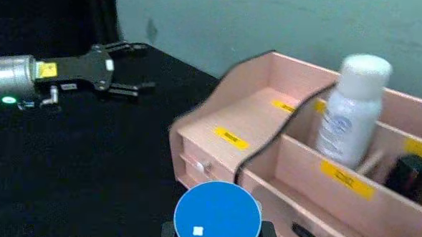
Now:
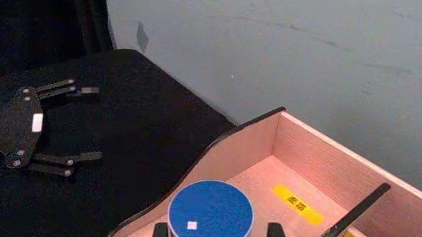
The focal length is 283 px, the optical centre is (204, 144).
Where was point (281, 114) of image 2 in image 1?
[273, 53]
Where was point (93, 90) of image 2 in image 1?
[142, 47]
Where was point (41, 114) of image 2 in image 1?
[111, 60]
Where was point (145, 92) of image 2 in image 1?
[160, 70]
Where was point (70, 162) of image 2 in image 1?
[135, 88]
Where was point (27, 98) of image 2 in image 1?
[99, 51]
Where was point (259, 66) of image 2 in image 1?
[254, 35]
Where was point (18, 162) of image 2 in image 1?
[102, 87]
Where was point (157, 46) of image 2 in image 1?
[165, 35]
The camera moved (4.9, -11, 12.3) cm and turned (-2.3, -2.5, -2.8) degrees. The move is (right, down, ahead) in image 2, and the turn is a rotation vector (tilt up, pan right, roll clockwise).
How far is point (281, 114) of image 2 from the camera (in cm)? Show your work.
Match in image 1: (273, 53)
Lens distortion: small
With the camera's turn undone = (273, 53) rotated by (2.3, 2.5, 2.8) degrees = (292, 43)
Parallax in y = 43 - 114 = -71 px
Pixels from centre = 43 - 144 = -101 px
Depth = (focal length × move down - pixels from centre × move ahead) / parallax = (283 × (-11) - (-101) × 12.3) / (-71) = (-3113 - (-1242.3)) / (-71) = -1870.7 / (-71) = 26.3 cm
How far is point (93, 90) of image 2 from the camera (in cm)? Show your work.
Match in image 1: (142, 47)
Lens distortion: small
With the camera's turn undone = (142, 47) rotated by (2.3, 2.5, 2.8) degrees = (159, 32)
Parallax in x = 159 - 93 = 66 px
Pixels from centre = 159 - 204 = -45 px
Depth = (focal length × move right - pixels from centre × move ahead) / parallax = (283 × 4.9 - (-45) × 12.3) / 66 = (1386.7 - (-553.5)) / 66 = 1940.2 / 66 = 29.4 cm
